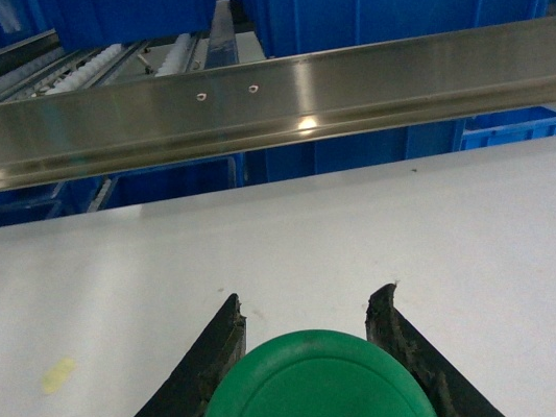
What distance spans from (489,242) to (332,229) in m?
0.168

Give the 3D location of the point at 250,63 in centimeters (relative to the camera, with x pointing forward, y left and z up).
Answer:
(42.5, 2.9, 14.9)

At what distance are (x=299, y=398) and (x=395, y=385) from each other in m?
0.020

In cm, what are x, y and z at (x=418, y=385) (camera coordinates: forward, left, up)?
(6.8, -2.3, -2.9)

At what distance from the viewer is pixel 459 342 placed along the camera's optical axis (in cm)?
36.1

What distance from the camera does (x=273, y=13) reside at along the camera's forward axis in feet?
1.413

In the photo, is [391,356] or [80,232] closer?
[391,356]

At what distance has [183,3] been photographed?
0.826 metres

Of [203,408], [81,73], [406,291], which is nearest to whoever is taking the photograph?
[203,408]

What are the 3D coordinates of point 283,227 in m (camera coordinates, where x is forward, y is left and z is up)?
(0.493, -0.005, -0.023)

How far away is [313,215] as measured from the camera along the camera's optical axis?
1.654 feet

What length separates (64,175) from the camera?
1.534 ft

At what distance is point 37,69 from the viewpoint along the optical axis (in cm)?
77.5

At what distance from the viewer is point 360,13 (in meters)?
0.438

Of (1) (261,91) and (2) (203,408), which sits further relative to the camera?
(1) (261,91)

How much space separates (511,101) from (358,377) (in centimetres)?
52.8

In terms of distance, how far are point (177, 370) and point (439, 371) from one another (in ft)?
0.142

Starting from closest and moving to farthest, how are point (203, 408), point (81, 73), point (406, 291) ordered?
1. point (203, 408)
2. point (406, 291)
3. point (81, 73)

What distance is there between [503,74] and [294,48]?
9.33 inches

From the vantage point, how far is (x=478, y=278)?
413 millimetres

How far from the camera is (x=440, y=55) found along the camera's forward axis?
0.446 meters

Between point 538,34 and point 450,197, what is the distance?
19.5 centimetres
